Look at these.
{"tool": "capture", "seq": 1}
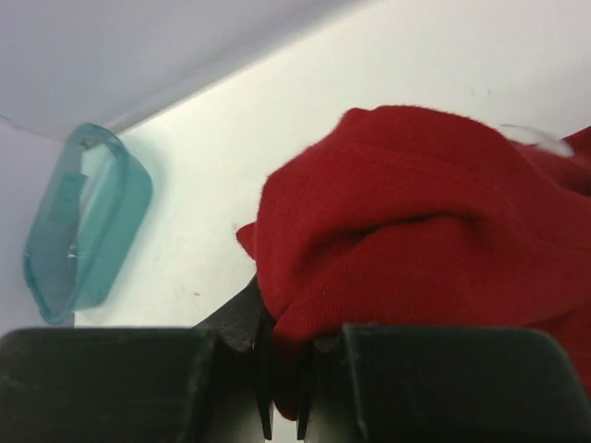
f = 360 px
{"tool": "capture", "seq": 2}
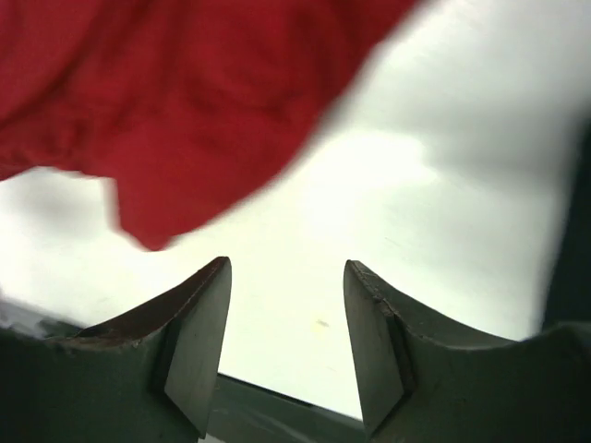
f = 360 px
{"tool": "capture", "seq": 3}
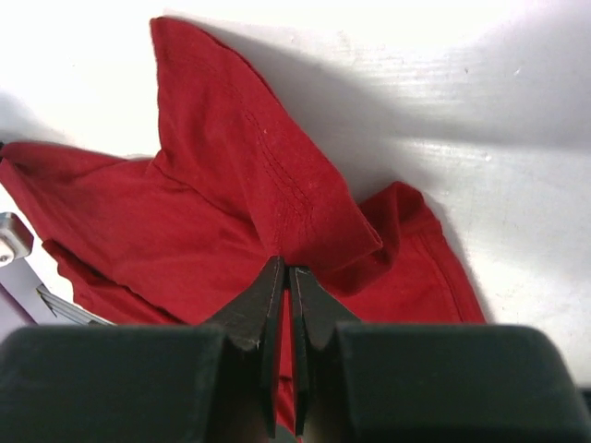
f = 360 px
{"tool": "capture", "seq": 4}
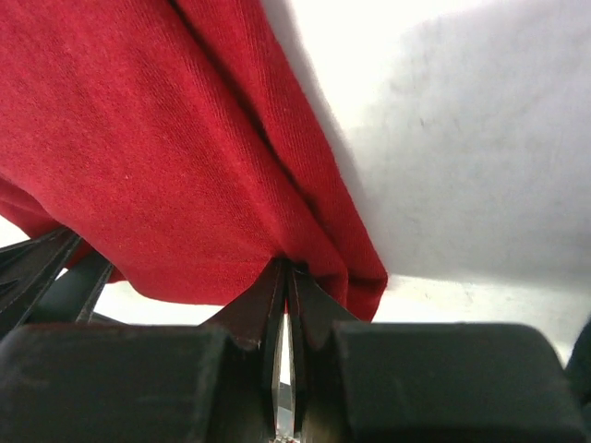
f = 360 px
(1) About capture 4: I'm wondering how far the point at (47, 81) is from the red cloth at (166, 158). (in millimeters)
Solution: 45
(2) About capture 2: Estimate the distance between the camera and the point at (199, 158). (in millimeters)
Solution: 248
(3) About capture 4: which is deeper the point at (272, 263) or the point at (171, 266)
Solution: point at (171, 266)
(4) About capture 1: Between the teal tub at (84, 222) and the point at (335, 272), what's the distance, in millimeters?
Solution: 873
